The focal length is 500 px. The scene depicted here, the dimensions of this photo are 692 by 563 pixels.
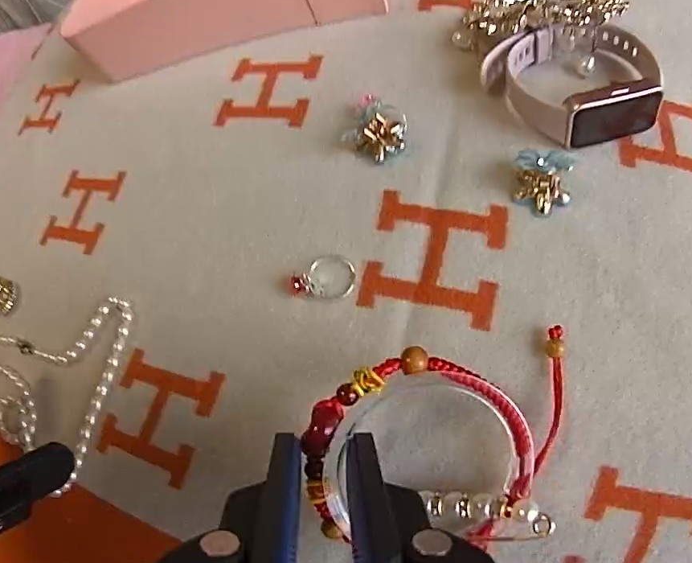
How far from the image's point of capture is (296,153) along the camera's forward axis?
196 millimetres

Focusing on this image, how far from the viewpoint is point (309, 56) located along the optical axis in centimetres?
21.7

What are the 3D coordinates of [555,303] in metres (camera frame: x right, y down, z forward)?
(0.067, 0.006, 0.148)

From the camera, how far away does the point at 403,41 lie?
20.6 centimetres

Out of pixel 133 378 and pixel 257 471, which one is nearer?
pixel 257 471

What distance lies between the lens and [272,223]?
186 mm

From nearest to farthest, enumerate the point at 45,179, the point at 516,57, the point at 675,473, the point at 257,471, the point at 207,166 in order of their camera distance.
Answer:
1. the point at 675,473
2. the point at 257,471
3. the point at 516,57
4. the point at 207,166
5. the point at 45,179

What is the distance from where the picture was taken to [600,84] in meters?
0.174

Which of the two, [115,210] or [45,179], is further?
[45,179]

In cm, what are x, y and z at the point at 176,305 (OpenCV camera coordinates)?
(-6.6, 0.9, 18.4)

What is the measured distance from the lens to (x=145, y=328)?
0.184 meters

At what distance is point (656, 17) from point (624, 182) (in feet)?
0.362

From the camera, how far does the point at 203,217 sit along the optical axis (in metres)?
0.196

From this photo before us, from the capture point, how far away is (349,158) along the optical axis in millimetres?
188

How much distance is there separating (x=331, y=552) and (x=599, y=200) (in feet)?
0.488

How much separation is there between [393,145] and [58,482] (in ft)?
0.565

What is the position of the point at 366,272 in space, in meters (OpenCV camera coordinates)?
(0.007, -0.003, 0.169)

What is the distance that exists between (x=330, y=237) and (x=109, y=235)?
108 millimetres

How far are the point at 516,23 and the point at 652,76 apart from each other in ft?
0.191

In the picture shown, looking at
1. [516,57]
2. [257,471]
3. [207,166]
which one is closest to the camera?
[257,471]

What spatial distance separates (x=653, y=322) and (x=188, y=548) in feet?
0.480

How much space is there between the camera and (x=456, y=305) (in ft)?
0.513

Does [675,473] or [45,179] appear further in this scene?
[45,179]
